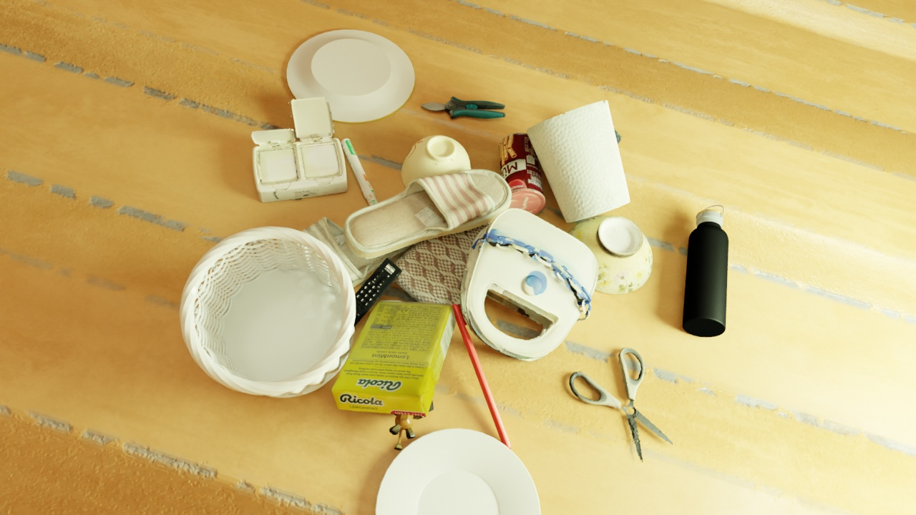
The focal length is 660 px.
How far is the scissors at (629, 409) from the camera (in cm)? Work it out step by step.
Opposite edges: (623, 348), (670, 444)
True size across the line of sight ≈ 15.2 cm
Size in the image = √((670 - 623)² + (444 - 348)²) = 107 px
Depth = focal length · true size / size in the image = 660 · 15.2 / 107 = 93.8 cm
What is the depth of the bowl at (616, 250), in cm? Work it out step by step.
Opposite edges: (597, 216), (632, 291)
True size across the line of sight ≈ 13.0 cm
Size in the image = √((632 - 597)² + (291 - 216)²) = 83 px
Depth = focal length · true size / size in the image = 660 · 13.0 / 83 = 103.4 cm
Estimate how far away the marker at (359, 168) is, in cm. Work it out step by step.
Opposite edges: (343, 139), (373, 204)
True size across the line of sight ≈ 11.7 cm
Size in the image = √((373 - 343)² + (204 - 139)²) = 72 px
Depth = focal length · true size / size in the image = 660 · 11.7 / 72 = 107.2 cm
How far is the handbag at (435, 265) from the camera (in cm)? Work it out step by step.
Opposite edges: (396, 285), (485, 226)
True size across the line of sight ≈ 16.1 cm
Size in the image = √((485 - 396)² + (285 - 226)²) = 107 px
Depth = focal length · true size / size in the image = 660 · 16.1 / 107 = 99.3 cm
